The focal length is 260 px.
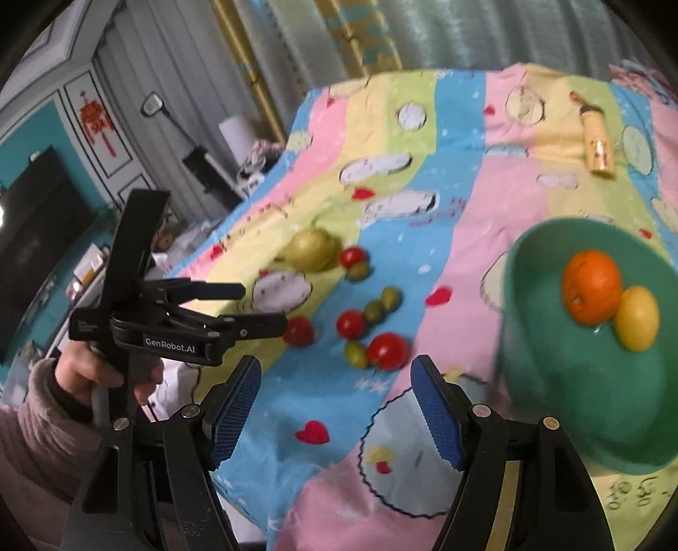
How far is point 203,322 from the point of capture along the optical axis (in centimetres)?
14.6

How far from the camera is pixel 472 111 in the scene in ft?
1.36

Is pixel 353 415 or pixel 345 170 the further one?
pixel 345 170

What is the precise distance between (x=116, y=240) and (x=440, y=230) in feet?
0.98

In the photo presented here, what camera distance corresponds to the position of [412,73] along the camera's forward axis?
1.526 ft

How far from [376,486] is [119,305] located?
196mm

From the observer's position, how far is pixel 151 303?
0.15 metres

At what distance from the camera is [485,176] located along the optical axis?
1.151 feet

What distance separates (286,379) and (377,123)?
0.62 meters

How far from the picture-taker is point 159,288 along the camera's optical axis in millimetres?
191

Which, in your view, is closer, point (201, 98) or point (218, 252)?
point (218, 252)

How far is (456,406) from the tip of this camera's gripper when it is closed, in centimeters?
6.7

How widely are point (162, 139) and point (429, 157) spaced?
202.2cm

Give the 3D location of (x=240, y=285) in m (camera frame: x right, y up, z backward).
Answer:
(-0.102, 0.005, -0.267)

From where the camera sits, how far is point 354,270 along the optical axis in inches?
11.72

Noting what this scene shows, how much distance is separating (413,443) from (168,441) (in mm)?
145

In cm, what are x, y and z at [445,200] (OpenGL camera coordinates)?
(15.3, 12.6, -33.2)

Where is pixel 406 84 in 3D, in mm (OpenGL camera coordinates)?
(170, 505, -478)

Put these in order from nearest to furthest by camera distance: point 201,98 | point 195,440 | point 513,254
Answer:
point 195,440 < point 513,254 < point 201,98

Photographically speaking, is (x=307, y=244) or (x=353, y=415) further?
(x=307, y=244)

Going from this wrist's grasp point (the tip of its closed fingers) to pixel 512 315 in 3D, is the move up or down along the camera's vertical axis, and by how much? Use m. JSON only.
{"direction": "up", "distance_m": 0.023}

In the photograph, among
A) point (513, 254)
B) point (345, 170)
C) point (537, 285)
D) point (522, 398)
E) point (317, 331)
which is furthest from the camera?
point (345, 170)

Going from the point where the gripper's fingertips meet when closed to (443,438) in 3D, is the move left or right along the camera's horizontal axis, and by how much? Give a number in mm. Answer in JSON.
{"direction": "right", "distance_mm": 36}

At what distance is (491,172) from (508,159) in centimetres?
9.4

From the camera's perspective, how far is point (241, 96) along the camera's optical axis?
1.05m

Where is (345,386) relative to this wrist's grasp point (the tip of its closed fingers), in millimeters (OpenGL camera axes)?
(6, -45, -82)

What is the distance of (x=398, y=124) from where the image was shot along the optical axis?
53.5 centimetres
